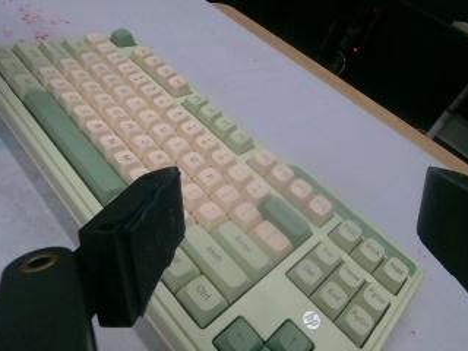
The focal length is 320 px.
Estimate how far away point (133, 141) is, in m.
0.225
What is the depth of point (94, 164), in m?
0.202
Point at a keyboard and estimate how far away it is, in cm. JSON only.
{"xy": [288, 278], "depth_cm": 19.2}
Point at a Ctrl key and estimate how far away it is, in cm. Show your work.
Location: (202, 300)
Endpoints: (189, 284), (214, 316)
Size in pixels = sqrt((214 - 189)^2 + (316 - 284)^2) = 41 px
Real size: about 2.1 cm
Depth = focal length * real size / size in pixels = 320 * 2.1 / 41 = 16.4 cm
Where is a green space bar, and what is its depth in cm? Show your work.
Location: (98, 176)
Endpoints: (61, 152), (83, 135)
Size in pixels = sqrt((83 - 61)^2 + (152 - 135)^2) = 28 px
Real size: about 1.7 cm
Depth = focal length * real size / size in pixels = 320 * 1.7 / 28 = 19.4 cm
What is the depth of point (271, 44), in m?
0.563
